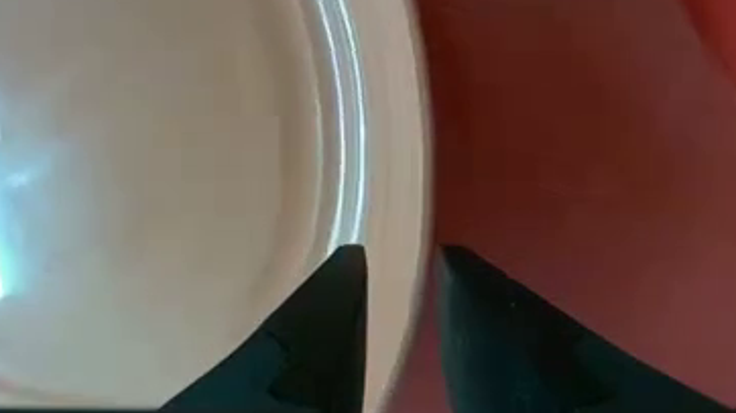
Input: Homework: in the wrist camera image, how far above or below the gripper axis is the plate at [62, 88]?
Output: About 1.2 centimeters up.
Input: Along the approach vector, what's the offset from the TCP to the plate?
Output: Roughly 8.3 centimeters ahead of the tips.
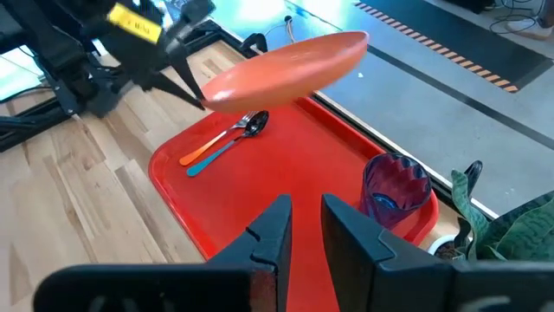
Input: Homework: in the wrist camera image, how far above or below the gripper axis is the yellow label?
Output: About 7.9 centimeters up.
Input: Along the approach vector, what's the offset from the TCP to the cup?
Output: Roughly 29.2 centimeters ahead of the tips.
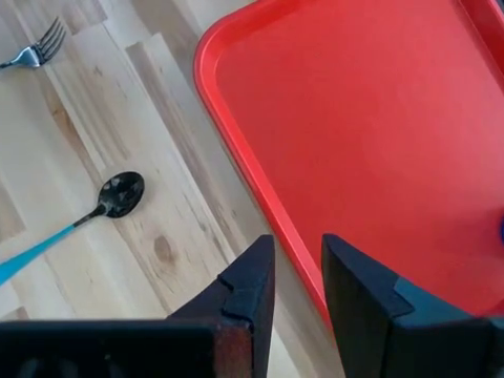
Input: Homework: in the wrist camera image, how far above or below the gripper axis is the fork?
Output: About 6.6 centimeters up.
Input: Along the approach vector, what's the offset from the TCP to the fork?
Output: Roughly 31.0 centimeters ahead of the tips.
